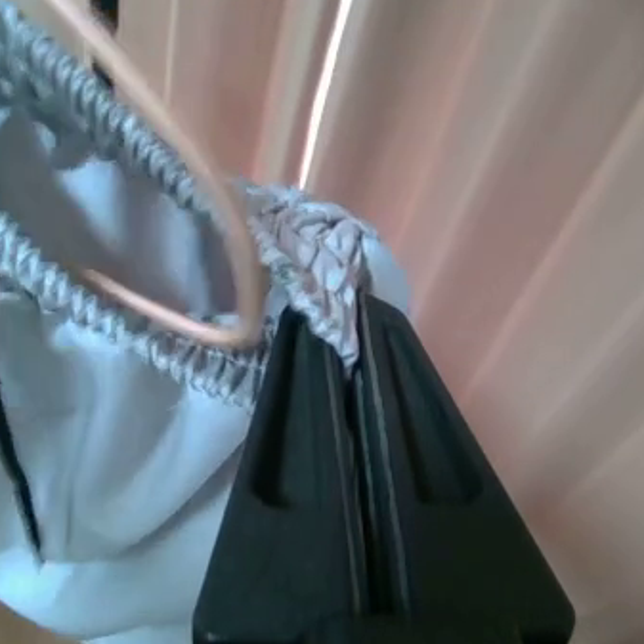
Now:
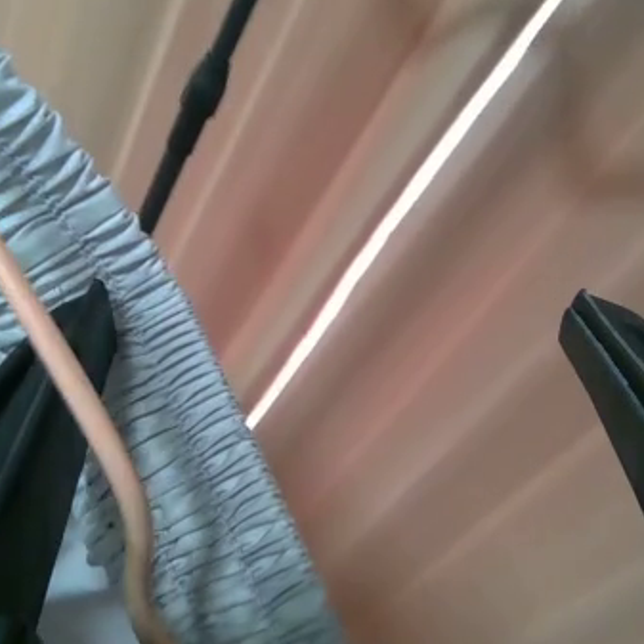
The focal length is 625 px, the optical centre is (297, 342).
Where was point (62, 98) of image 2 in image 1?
out of view
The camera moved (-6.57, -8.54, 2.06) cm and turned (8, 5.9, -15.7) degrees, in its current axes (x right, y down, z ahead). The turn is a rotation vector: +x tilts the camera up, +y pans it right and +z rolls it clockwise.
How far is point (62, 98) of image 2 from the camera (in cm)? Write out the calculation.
In image 1: out of view, so can't triangulate
Depth ≈ 83.0 cm
